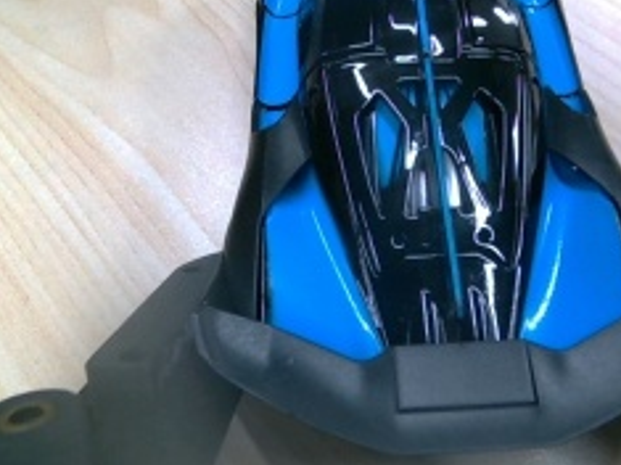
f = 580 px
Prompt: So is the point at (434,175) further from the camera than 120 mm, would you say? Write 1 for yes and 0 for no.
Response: 0

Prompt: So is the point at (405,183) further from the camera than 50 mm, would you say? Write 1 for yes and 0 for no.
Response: 1

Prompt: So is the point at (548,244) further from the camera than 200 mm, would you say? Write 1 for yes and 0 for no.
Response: 0

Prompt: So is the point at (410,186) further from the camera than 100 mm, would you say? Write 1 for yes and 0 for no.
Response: 0

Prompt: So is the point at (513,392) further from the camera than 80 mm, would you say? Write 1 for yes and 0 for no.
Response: 0

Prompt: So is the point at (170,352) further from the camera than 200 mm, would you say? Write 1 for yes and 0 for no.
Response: 0

